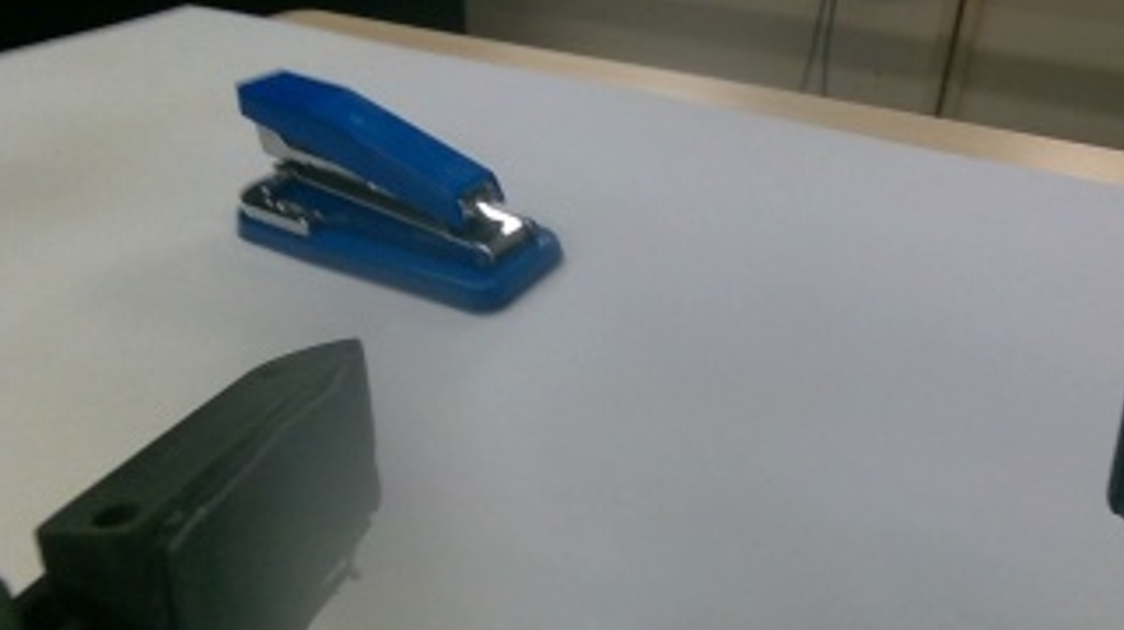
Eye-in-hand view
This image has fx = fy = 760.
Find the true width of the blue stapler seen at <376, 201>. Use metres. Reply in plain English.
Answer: The real-world width of the blue stapler seen at <376, 201> is close to 0.056 metres.
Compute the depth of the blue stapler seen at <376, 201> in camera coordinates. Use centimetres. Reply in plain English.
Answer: Measured from the camera, the blue stapler seen at <376, 201> is 28.2 centimetres away.
